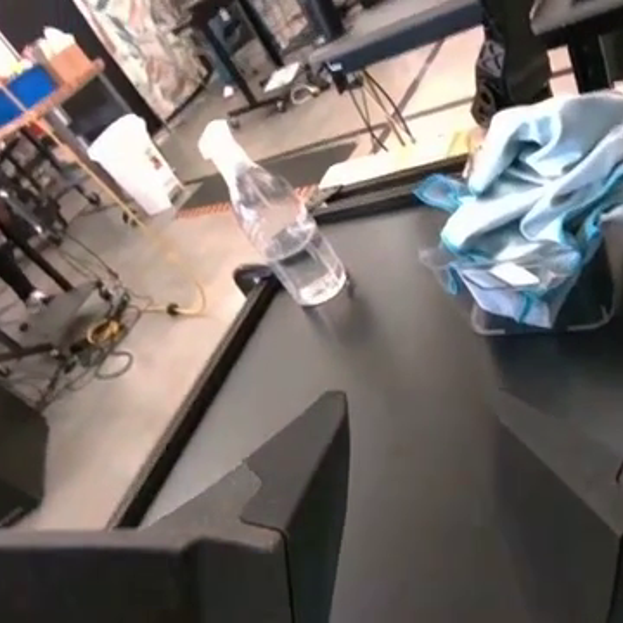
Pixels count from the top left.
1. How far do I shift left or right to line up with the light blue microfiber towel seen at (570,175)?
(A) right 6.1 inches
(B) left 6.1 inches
(A)
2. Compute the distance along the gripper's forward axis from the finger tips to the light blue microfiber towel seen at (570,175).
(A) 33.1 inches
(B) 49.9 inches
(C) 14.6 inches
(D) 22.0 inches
(C)
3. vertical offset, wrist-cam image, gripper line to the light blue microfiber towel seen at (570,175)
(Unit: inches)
up 0.4 inches
